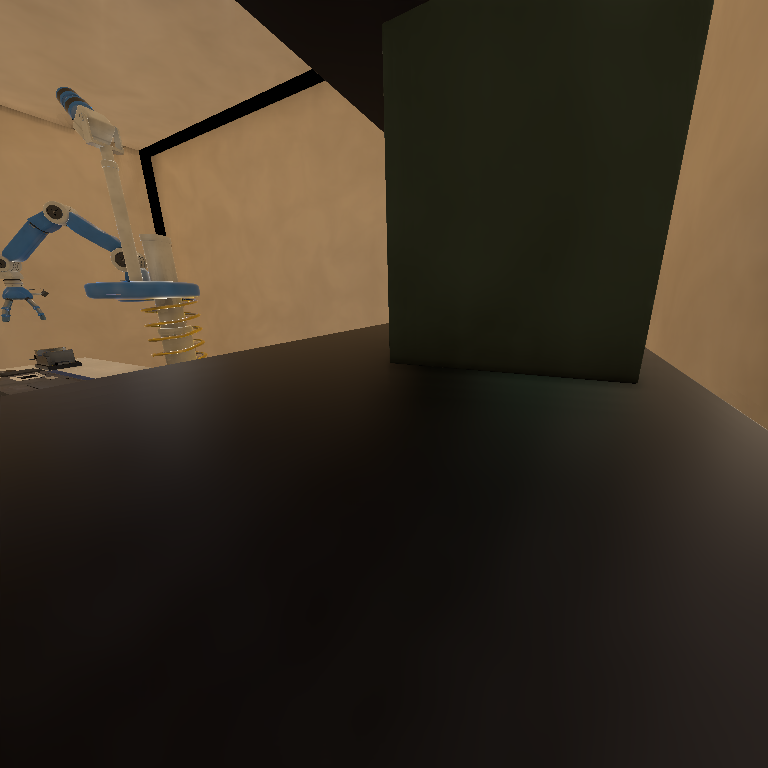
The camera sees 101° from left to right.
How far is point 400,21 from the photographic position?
24.4 cm

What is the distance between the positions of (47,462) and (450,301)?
0.28m

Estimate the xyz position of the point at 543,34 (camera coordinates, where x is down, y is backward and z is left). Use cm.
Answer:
(-23.1, -20.7, -10.6)

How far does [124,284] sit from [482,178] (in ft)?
5.74

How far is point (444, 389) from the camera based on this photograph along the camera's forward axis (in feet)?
0.76

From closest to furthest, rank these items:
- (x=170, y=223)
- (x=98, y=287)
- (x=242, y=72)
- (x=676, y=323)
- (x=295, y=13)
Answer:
1. (x=295, y=13)
2. (x=676, y=323)
3. (x=98, y=287)
4. (x=242, y=72)
5. (x=170, y=223)

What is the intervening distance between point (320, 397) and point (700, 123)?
1.72m

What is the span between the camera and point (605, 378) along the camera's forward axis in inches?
9.41

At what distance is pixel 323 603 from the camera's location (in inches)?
2.86

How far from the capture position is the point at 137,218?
3.32m

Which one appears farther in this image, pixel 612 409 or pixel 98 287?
pixel 98 287

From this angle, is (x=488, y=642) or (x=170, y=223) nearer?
(x=488, y=642)

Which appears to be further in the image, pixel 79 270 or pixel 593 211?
pixel 79 270

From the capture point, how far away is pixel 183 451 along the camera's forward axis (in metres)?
0.15

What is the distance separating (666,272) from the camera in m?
1.27

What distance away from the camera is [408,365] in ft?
1.03

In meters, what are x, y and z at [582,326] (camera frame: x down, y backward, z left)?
(-0.044, -0.238, -0.151)

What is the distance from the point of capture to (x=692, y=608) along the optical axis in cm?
6.9

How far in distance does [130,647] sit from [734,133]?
146.6 cm

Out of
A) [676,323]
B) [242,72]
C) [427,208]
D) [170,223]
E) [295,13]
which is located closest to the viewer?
[427,208]

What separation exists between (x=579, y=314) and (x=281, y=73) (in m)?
3.04

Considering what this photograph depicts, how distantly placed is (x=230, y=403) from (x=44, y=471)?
0.09 metres

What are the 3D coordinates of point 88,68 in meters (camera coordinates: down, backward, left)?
(-2.125, -2.108, 1.990)
